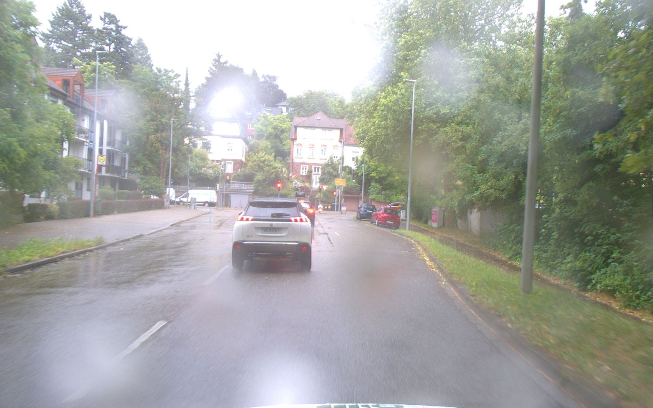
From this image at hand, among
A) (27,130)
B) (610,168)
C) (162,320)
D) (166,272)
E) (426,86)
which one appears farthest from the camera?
(426,86)

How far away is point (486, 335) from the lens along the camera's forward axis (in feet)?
21.7

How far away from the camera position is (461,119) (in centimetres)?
3036

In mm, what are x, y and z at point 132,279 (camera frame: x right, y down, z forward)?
(-3640, 1381, 10044)

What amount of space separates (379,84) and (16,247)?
102 feet

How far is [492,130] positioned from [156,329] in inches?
1224

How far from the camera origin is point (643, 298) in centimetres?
1646

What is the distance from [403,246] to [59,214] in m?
18.3

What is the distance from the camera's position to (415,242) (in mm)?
22712

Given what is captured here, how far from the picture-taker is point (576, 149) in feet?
75.6

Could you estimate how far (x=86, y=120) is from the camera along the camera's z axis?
52.1 meters

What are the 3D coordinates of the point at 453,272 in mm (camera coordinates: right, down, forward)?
(2583, 1452, 11689)

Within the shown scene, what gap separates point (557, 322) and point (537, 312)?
510mm

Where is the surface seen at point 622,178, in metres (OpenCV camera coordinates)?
(12.28, -0.89, 23.16)

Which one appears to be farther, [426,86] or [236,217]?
[426,86]

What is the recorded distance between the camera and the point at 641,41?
6991 millimetres

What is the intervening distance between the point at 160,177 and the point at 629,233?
49155mm

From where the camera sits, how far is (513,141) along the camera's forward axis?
1029 inches

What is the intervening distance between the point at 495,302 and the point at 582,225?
15993 millimetres

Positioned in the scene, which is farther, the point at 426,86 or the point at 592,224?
the point at 426,86

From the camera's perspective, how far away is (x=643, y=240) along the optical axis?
2101 centimetres

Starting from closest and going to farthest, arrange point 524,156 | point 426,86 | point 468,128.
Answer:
point 524,156 → point 468,128 → point 426,86

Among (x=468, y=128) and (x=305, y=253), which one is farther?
(x=468, y=128)
